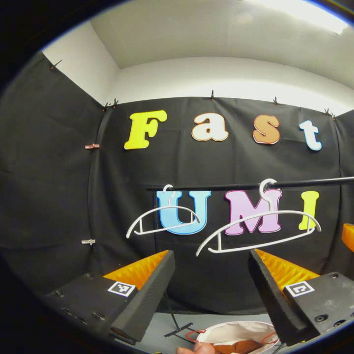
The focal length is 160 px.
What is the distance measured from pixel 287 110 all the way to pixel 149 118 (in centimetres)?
106.2

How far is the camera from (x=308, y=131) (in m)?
0.828

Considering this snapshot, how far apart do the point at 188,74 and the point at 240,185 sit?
167.4 centimetres

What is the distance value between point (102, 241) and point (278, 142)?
1.432 metres

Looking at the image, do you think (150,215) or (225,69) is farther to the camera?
(225,69)

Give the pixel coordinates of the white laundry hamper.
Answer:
(232, 332)

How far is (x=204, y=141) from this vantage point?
3.191ft

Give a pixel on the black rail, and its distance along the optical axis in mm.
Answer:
(339, 180), 197 mm

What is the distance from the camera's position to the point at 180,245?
0.863 metres

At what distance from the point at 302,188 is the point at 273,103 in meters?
0.781

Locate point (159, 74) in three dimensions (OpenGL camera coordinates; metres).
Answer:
(-0.294, 1.371, -1.501)

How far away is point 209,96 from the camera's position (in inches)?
43.52

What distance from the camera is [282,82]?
1146mm

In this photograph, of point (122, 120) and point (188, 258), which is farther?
point (122, 120)

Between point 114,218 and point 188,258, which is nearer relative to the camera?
point 188,258

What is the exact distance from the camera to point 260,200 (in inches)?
32.33

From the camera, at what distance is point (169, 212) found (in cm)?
91.2

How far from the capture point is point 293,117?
873 mm

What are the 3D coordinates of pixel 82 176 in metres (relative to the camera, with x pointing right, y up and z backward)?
(-0.649, 0.006, -0.933)
